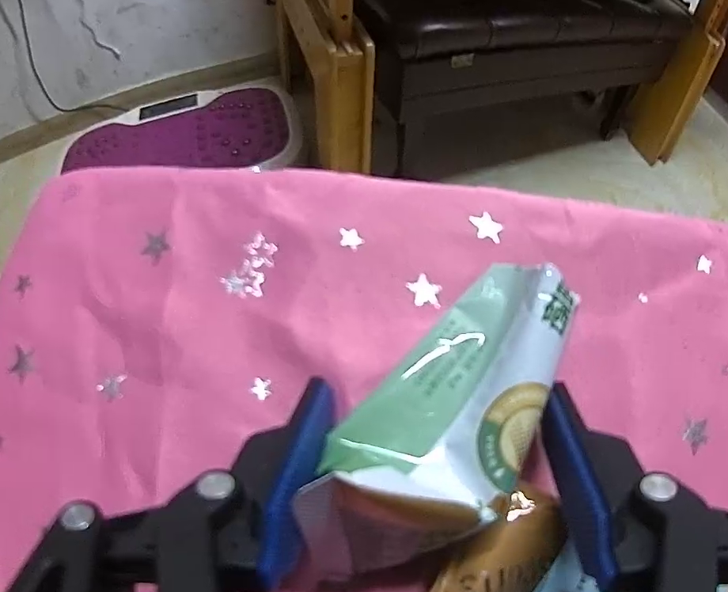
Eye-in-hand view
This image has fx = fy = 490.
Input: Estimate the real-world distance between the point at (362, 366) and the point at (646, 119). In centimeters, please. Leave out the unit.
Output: 148.7
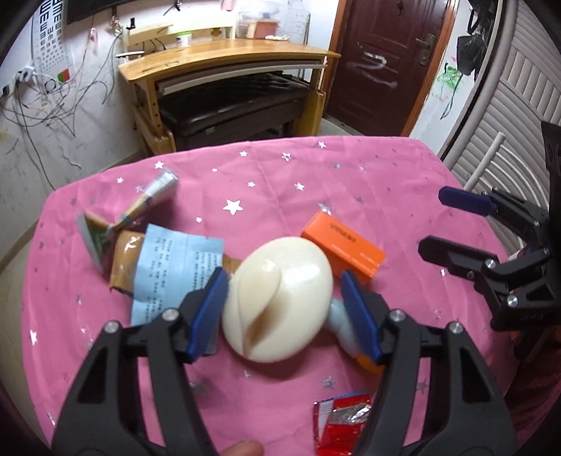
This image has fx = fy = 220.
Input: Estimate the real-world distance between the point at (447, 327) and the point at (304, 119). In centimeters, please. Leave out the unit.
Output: 149.2
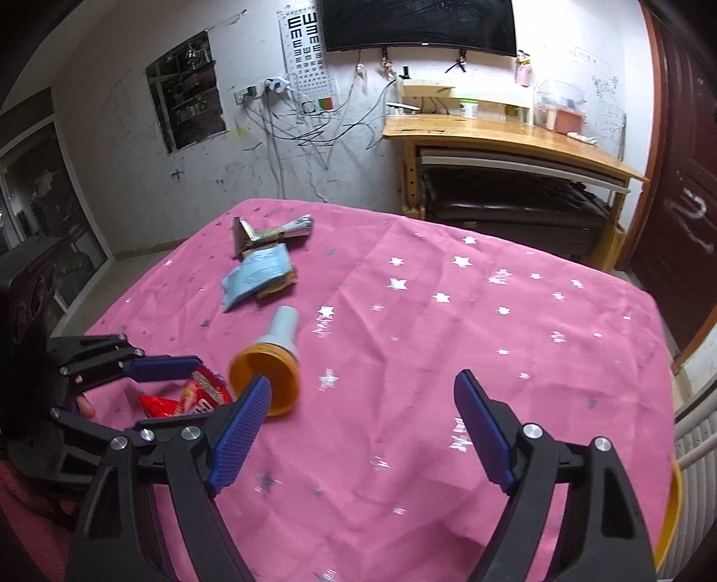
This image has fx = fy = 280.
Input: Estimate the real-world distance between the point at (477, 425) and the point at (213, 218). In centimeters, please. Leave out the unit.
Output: 217.9
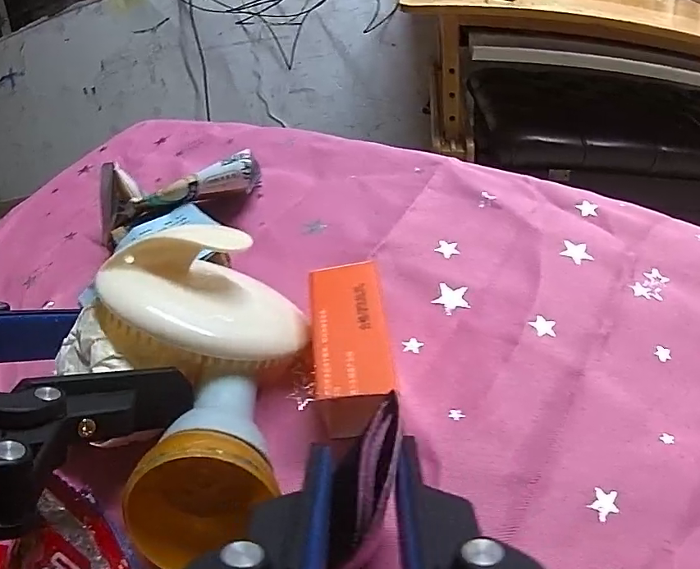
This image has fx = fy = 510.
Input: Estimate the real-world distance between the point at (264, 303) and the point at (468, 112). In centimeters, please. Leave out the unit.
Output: 94.4
